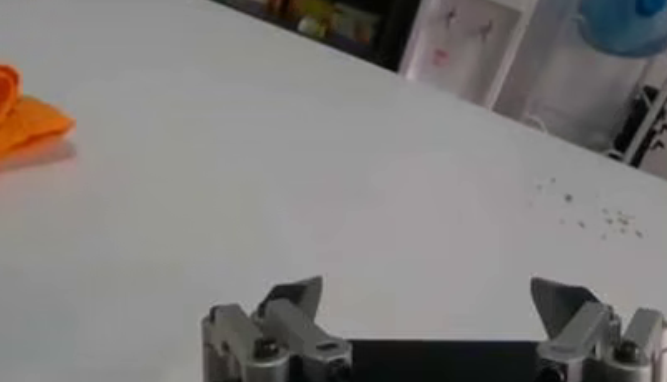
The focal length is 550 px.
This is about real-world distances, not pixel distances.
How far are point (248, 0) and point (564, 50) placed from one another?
1.088m

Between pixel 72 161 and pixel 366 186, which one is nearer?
pixel 72 161

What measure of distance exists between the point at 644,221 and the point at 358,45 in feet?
4.677

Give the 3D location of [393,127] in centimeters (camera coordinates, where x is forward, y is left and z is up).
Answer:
(52.7, -5.9, 6.3)

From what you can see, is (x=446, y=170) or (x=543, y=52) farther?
(x=543, y=52)

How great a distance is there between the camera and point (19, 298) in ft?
0.885

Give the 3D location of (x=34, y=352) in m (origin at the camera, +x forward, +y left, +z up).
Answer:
(0.249, 0.124, -0.067)

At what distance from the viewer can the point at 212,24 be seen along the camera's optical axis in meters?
0.624

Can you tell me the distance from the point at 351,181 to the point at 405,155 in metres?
0.082

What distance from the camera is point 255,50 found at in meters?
0.591

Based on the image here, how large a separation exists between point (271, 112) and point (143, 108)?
10.4cm

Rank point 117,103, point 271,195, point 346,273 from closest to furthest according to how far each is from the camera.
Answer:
point 346,273, point 271,195, point 117,103

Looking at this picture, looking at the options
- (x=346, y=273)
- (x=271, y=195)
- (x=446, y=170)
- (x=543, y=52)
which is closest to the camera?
(x=346, y=273)

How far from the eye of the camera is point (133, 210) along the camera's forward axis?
0.338 m

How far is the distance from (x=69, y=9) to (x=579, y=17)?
132.0 cm

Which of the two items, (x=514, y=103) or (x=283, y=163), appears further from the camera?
(x=514, y=103)

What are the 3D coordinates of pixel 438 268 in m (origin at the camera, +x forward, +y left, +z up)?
(0.362, -0.071, -0.051)

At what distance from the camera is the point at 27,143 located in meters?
0.360

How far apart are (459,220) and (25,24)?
1.353 feet

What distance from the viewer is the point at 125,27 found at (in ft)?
1.817

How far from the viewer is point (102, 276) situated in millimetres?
291

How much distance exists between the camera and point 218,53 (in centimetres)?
56.1

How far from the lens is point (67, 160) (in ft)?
1.185
